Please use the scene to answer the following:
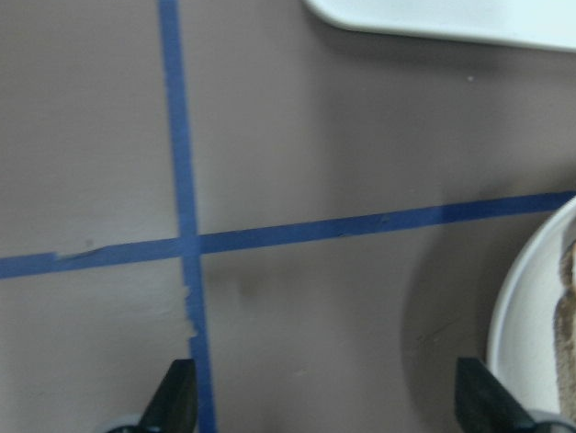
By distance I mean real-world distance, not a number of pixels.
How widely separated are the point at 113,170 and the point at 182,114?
44 millimetres

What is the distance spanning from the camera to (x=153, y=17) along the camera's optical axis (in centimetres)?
20.8

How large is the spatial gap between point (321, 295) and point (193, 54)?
5.45 inches

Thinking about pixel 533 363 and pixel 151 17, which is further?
pixel 533 363

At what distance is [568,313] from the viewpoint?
0.224m

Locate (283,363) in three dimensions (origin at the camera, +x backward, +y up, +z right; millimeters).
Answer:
(-224, -77, -2)

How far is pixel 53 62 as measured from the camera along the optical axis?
204 mm

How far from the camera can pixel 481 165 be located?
23.0 cm

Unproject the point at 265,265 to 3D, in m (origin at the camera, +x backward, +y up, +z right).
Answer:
(-0.220, -0.025, -0.011)

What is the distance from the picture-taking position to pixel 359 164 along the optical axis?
223 millimetres

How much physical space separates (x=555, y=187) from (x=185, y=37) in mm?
213

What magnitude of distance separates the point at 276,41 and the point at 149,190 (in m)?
0.098

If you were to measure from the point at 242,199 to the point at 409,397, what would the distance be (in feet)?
0.461

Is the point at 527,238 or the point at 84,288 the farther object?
the point at 527,238

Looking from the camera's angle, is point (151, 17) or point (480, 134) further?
point (480, 134)

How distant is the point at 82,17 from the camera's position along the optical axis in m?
0.205

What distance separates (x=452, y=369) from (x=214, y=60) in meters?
0.207

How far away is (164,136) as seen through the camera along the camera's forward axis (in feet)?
0.694

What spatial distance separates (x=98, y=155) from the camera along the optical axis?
0.685ft

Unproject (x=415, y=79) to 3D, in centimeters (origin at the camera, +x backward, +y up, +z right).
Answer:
(-22.4, 7.2, 6.7)

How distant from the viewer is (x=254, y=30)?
21.4cm
